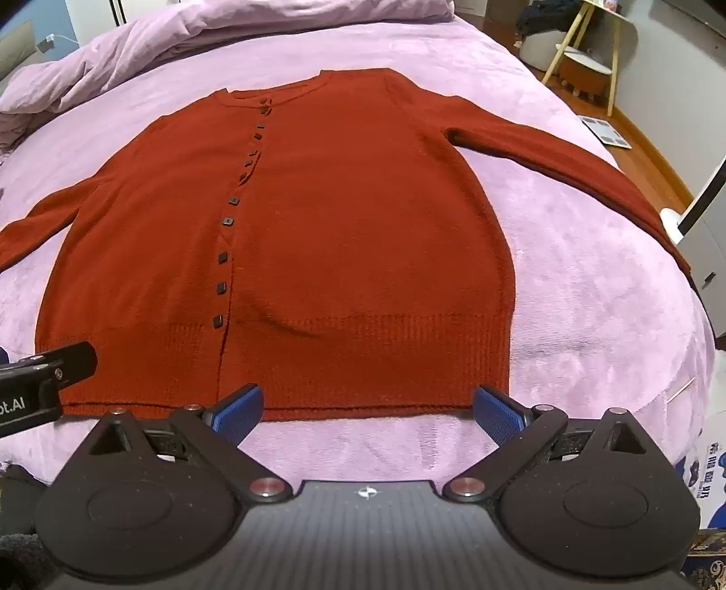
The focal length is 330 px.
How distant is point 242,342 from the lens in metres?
0.241

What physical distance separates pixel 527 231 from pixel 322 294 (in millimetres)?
189

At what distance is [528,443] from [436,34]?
881 millimetres

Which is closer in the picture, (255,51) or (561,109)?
(561,109)

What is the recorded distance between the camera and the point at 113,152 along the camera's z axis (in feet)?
1.351

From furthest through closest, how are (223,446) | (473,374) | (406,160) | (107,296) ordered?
1. (406,160)
2. (107,296)
3. (473,374)
4. (223,446)

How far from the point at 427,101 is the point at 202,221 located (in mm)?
329

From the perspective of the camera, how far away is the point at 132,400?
0.220m

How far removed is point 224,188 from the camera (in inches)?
12.55

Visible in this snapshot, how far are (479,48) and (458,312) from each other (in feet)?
2.231

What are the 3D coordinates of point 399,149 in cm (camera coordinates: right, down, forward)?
(3.5, -17.0, 33.6)

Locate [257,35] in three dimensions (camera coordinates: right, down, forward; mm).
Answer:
(-299, -743, 662)

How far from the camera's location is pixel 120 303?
0.250 meters

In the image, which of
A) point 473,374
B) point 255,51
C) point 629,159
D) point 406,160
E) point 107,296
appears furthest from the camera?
point 629,159

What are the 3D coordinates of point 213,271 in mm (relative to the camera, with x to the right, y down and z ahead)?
(-129, -30, 263)

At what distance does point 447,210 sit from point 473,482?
10.29 inches

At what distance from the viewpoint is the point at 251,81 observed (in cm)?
48.3

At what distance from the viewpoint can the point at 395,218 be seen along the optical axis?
0.283m

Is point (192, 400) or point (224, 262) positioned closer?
point (192, 400)

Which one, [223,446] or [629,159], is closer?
[223,446]

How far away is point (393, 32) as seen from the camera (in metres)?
0.607

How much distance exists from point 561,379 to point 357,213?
22.0 centimetres

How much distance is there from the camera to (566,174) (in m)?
0.308
